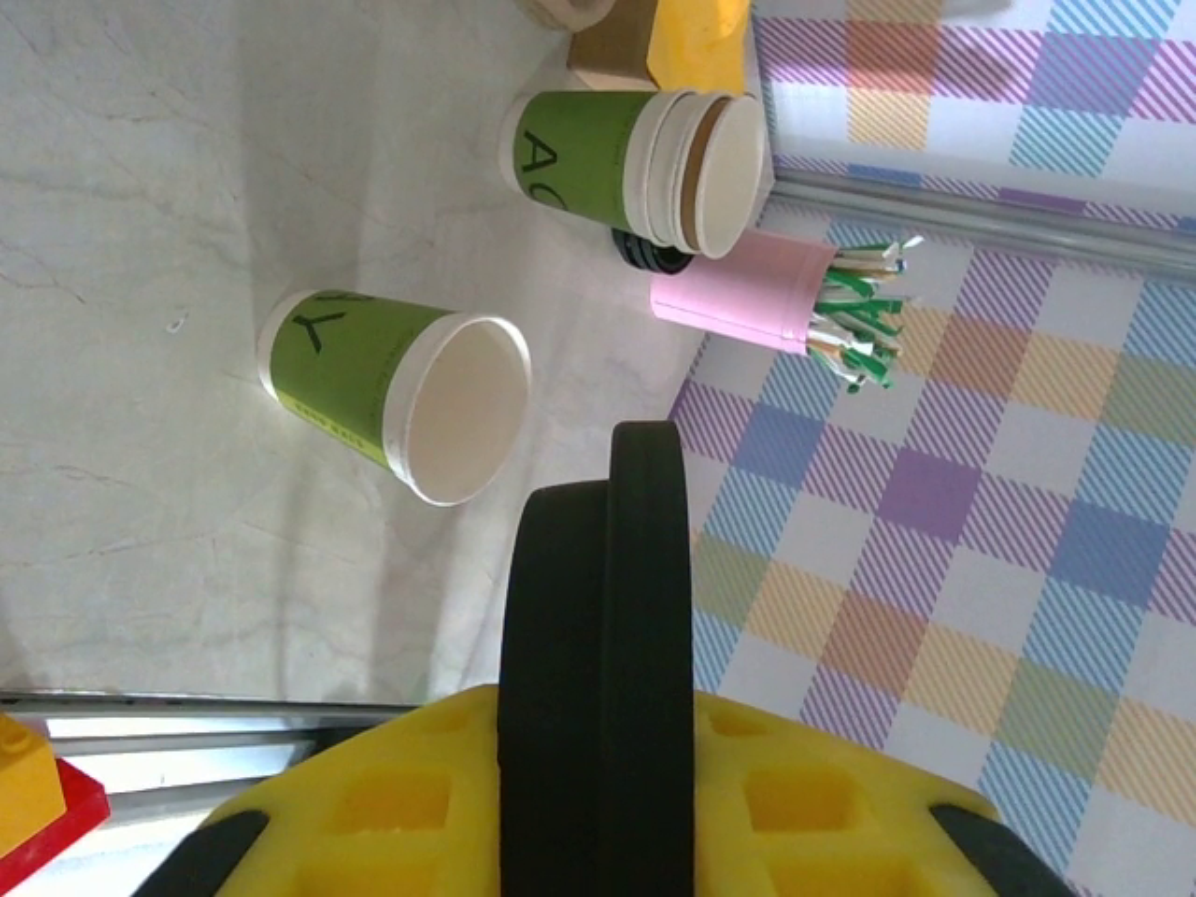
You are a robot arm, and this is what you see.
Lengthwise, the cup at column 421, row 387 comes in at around 13 centimetres.
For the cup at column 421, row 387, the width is 7 centimetres.
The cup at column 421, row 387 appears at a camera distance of 29 centimetres.
